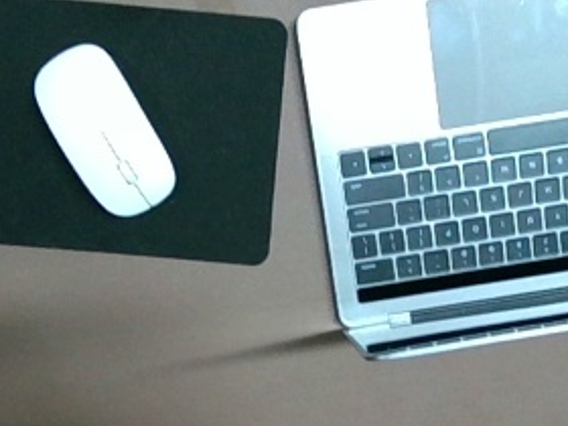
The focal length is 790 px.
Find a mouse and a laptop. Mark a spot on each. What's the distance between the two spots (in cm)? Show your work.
Mouse: pixel (98, 120), depth ≈ 49.5 cm
Laptop: pixel (540, 149), depth ≈ 52.1 cm
Gap in the image plane ≈ 28.8 cm
Depth gap = 52.1 - 49.5 = 2.6 cm
Straight-line distance = √(gap in the image plane² + depth gap²) = √(28.8² + 2.6²) = 28.9 cm
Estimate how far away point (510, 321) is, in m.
0.531
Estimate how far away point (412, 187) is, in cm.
52.4
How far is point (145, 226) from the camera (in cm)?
53.0
